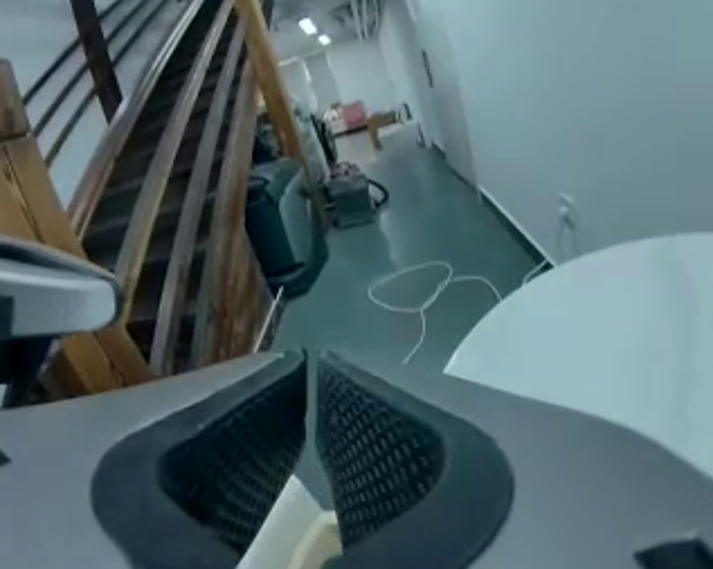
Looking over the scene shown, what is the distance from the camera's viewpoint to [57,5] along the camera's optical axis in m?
1.42

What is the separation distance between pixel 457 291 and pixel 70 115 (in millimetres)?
2769

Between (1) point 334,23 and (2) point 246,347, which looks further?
(1) point 334,23

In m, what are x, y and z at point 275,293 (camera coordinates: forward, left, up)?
(1.878, 0.444, -0.059)

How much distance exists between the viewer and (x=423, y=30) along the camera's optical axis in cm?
220.5

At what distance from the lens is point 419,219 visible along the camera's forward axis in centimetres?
242.6

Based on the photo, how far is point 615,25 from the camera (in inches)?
21.11

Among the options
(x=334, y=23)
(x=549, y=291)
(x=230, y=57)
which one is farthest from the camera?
(x=334, y=23)

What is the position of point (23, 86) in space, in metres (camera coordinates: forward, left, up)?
(1.316, 2.150, 1.122)

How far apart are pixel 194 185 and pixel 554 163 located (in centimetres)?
131.6

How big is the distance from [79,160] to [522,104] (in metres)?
2.73

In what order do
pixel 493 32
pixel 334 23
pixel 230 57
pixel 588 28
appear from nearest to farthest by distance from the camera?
pixel 588 28, pixel 493 32, pixel 230 57, pixel 334 23

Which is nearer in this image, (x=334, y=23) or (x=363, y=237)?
(x=363, y=237)

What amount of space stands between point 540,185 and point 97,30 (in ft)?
10.93

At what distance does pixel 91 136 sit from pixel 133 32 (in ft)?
4.27

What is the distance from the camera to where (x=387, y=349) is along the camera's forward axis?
1468mm

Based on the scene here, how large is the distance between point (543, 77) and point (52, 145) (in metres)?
2.74

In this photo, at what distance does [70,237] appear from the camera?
19.90 inches

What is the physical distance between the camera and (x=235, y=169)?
1535 mm

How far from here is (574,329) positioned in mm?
333

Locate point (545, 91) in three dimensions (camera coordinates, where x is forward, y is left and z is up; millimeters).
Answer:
(988, -686, 630)

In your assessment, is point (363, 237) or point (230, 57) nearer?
point (230, 57)

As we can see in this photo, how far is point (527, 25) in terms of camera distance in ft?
2.94
